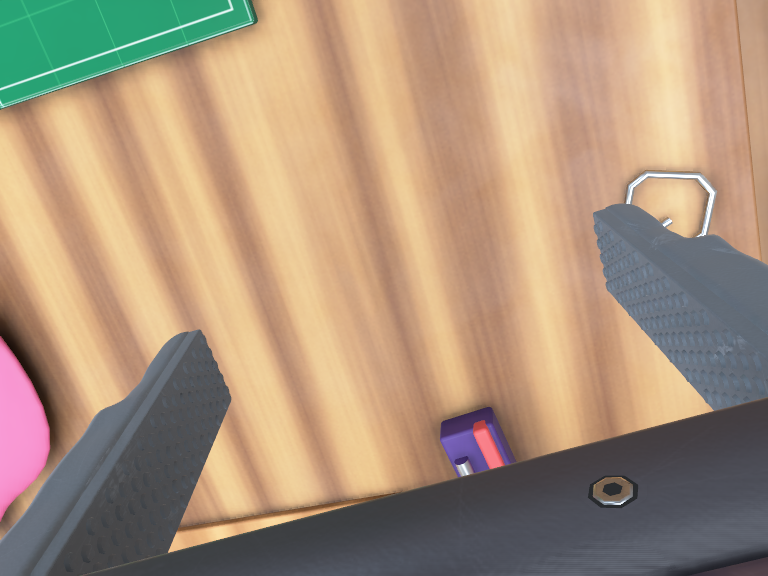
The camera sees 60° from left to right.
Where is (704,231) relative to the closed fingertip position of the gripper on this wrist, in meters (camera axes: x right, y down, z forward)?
(0.142, -0.032, 0.121)

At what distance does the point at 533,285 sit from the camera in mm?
330

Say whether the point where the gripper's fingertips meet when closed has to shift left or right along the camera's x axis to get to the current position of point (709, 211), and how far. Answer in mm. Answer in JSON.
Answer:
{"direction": "right", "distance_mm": 143}

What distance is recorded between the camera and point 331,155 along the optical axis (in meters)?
0.317

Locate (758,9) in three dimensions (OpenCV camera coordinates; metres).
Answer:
(0.517, -0.385, 0.920)

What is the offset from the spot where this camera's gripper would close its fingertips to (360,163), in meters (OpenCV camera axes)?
(-0.016, -0.065, 0.131)

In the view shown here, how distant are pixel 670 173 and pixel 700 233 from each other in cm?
3.3

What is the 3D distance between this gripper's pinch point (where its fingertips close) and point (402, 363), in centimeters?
17.4

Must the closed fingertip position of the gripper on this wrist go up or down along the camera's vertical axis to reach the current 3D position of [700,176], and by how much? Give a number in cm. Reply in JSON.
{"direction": "up", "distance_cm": 5.6}

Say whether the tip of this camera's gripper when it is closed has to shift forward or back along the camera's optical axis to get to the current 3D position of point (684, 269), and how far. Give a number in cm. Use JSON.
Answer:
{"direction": "back", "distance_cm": 5.7}

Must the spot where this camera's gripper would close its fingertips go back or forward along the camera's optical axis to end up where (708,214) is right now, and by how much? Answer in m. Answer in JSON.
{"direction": "forward", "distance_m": 0.118}

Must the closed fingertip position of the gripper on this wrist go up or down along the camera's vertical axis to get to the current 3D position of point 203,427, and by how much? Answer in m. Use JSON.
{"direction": "down", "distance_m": 0.029}

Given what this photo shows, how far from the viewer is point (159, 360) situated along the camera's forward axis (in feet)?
0.562

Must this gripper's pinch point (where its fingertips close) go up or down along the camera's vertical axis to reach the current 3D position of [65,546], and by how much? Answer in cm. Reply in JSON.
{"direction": "down", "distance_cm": 3.6}

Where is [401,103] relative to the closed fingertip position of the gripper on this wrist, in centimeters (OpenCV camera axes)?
(0.3, -9.0, 11.8)

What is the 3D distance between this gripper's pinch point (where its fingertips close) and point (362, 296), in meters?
0.159

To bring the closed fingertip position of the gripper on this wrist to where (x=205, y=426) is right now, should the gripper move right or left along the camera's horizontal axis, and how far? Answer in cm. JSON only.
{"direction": "left", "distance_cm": 5.1}

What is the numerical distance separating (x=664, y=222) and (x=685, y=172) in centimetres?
2.4

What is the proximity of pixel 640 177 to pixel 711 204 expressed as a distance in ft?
0.113

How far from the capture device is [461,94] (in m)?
0.299
